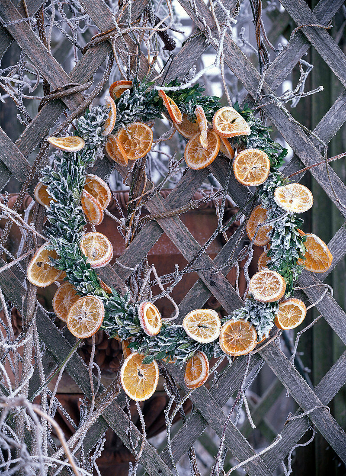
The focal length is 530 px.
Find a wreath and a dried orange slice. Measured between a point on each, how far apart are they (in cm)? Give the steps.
Wreath: at (96, 250), depth ~ 82.7 cm
Dried orange slice: at (139, 377), depth ~ 81.1 cm
Offset in the image plane ~ 20.4 cm
Depth offset = 82.7 - 81.1 = 1.6 cm
Total distance = sqrt(offset in the image plane**2 + depth offset**2) = sqrt(20.4**2 + 1.6**2) = 20.5 cm
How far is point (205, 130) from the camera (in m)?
0.82
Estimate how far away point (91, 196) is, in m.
0.82
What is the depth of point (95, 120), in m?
0.81
